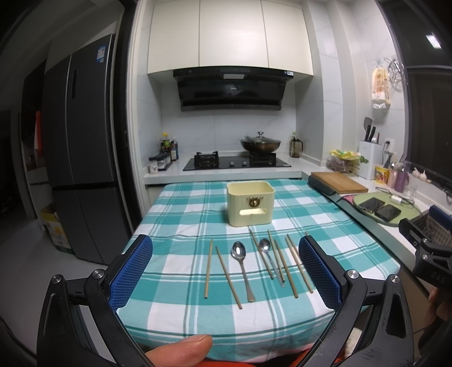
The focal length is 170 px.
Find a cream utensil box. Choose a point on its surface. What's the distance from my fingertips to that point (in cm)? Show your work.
Where the fingertips would meet: at (224, 232), depth ≈ 13.1 cm
Cream utensil box: at (250, 199), depth ≈ 57.5 cm
Forward = object depth − fingertip depth = 57.5 − 13.1 = 44.4 cm
Right of the fingertips ≈ 8.7 cm
Down from the fingertips ≈ 0.8 cm
Total distance = √(forward² + right² + down²) = √(44.4² + 8.7² + 0.8²) = 45.3 cm
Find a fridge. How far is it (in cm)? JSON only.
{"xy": [96, 218], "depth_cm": 104.8}
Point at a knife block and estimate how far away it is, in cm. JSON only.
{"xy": [371, 150], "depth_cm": 80.9}
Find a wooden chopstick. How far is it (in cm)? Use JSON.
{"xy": [223, 265], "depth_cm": 43.0}
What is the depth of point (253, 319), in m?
0.271
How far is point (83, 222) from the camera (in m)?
1.059
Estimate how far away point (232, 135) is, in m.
1.554
